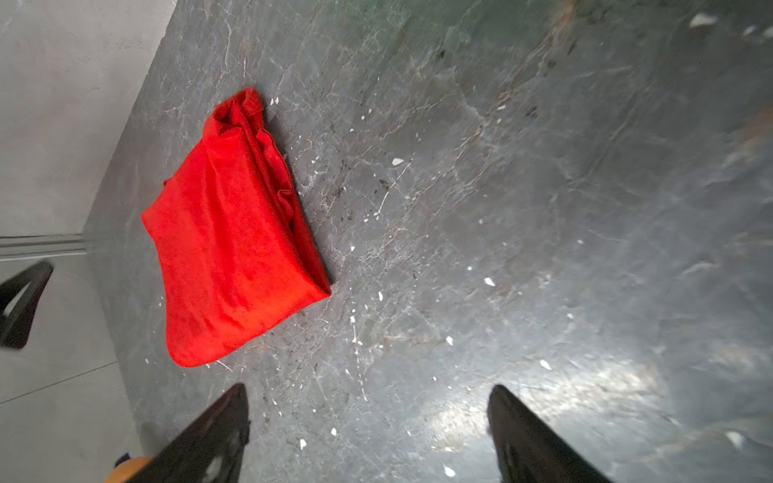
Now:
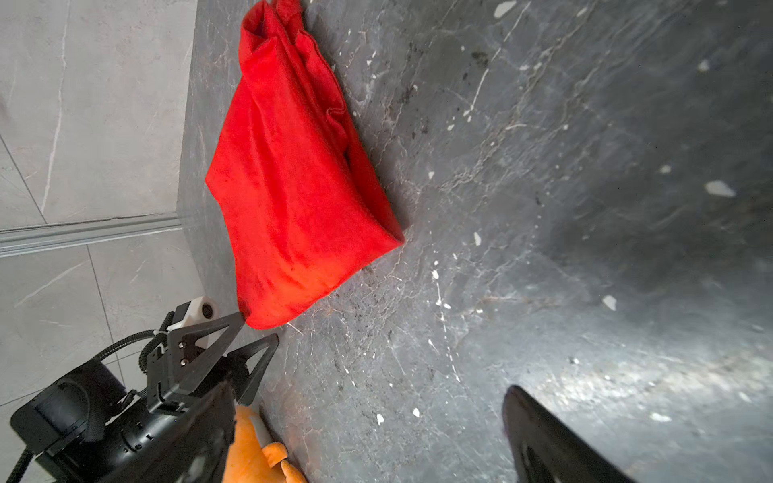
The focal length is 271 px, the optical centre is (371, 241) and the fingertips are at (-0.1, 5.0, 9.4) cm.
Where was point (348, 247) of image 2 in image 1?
[287, 295]
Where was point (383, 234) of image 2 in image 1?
[315, 287]
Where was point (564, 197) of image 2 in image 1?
[427, 276]
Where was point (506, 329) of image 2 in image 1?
[396, 359]
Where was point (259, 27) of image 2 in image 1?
[225, 117]
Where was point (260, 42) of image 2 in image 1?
[226, 129]
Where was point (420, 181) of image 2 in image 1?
[345, 251]
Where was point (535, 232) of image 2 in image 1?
[413, 295]
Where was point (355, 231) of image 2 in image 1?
[294, 283]
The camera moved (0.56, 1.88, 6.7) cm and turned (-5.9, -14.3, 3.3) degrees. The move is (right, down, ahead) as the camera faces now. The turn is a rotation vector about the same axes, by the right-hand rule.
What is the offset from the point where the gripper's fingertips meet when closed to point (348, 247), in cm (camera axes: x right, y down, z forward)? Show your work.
Match in image 1: (287, 295)
Lens distortion: small, but non-square pixels can throw off triangulation
Estimated depth: about 18.4 cm
Right of the camera = (x - centre x) * depth / focal length = (348 - 371) * 18.4 / 271 = -1.6 cm
Down from the camera = (y - centre y) * depth / focal length = (247 - 241) * 18.4 / 271 = 0.4 cm
From the fingertips = (right, down, depth) - fingertips = (-1.6, 0.4, 18.4) - (-0.1, 5.0, 9.4) = (-1.5, -4.6, 9.0) cm
Would closing now pinch that exact spot? no
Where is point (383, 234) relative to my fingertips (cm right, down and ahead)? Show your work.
Match in image 1: (315, 287)
Lens distortion: small, but non-square pixels can throw off triangulation
Estimated depth: about 16.9 cm
Right of the camera = (x - centre x) * depth / focal length = (383 - 371) * 16.9 / 271 = 0.7 cm
Down from the camera = (y - centre y) * depth / focal length = (234 - 241) * 16.9 / 271 = -0.4 cm
From the fingertips = (right, down, depth) - fingertips = (0.7, -0.4, 16.9) - (-0.1, 5.0, 9.4) = (0.8, -5.4, 7.5) cm
Would closing now pinch that exact spot? no
